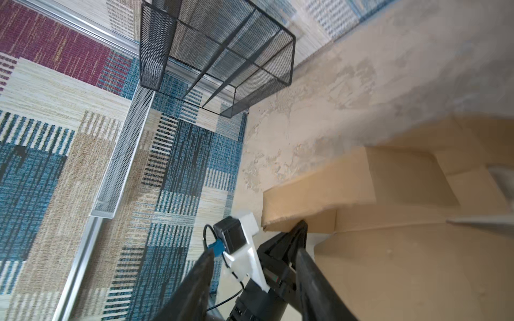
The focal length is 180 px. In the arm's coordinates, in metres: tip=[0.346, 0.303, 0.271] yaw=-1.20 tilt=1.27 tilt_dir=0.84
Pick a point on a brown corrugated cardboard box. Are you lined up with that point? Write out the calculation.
Brown corrugated cardboard box: at (405, 266)
Where the gripper would land if lowered vertically: (425, 268)
Offset right in the image ≈ -0.019 m
Offset up in the image ≈ 0.003 m
Image right, in the arm's axes = (cos(yaw), sin(yaw)) = (cos(-1.20), sin(-1.20)) = (0.362, -0.932)
Image up, in the arm's axes = (-sin(yaw), cos(yaw)) = (0.932, 0.362)
Move = offset right * image right + offset up * image up = -0.019 * (0.362, -0.932) + 0.003 * (0.932, 0.362) = (-0.004, 0.019) m
Goal = tip + move = (0.346, 0.303) + (-0.004, 0.019) = (0.342, 0.322) m
Distance to move = sqrt((-0.004)^2 + 0.019^2) = 0.019 m
Lined up (within 0.02 m)? 0.019 < 0.02, so yes
